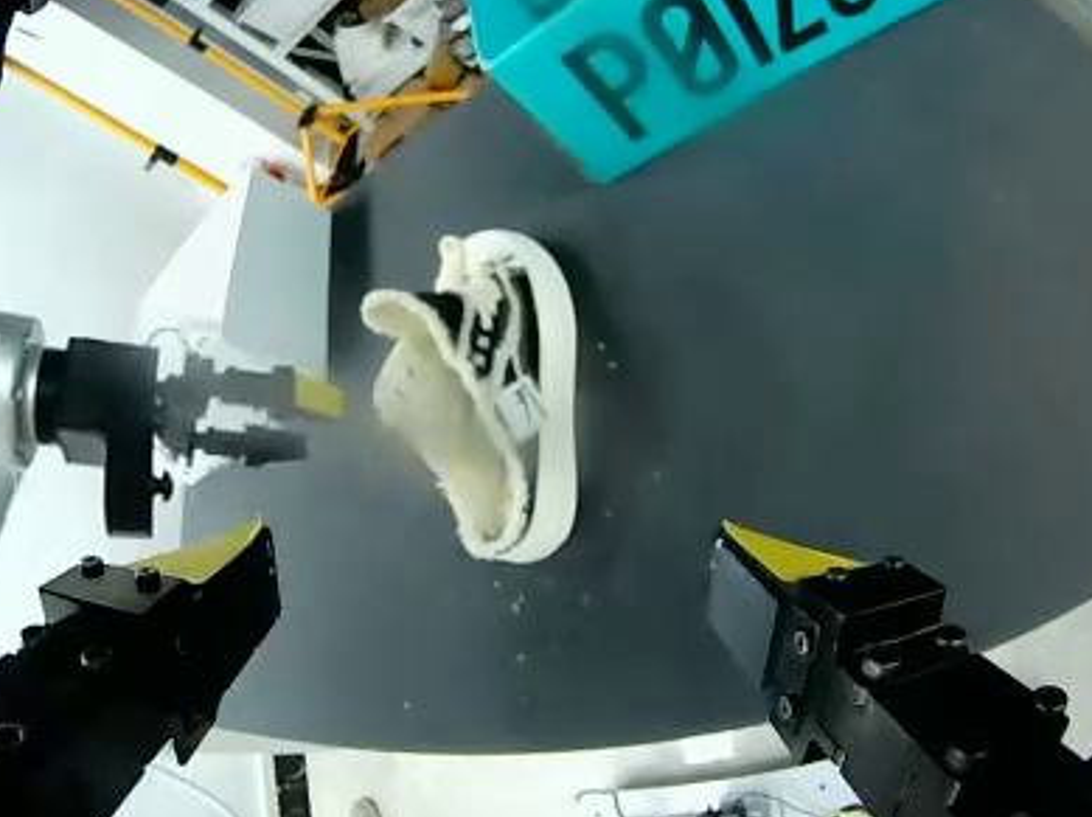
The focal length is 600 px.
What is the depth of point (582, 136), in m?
0.44
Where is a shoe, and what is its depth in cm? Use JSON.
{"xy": [478, 377], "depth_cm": 36.4}
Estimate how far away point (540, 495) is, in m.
0.36
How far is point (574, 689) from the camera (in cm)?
33.0
